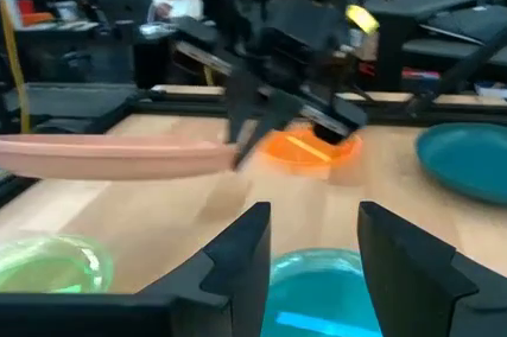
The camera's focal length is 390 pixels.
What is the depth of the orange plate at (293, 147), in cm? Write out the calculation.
Actual span ≈ 14.6 cm
Opposite edges: (264, 153), (361, 144)
Span in pixels = √((361 − 264)² + (153 − 144)²) = 97 px
Depth = focal length × actual span ÷ span in pixels = 390 × 14.6 ÷ 97 = 58.7 cm
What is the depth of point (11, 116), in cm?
257.6
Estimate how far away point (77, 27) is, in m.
2.025
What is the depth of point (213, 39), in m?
0.319
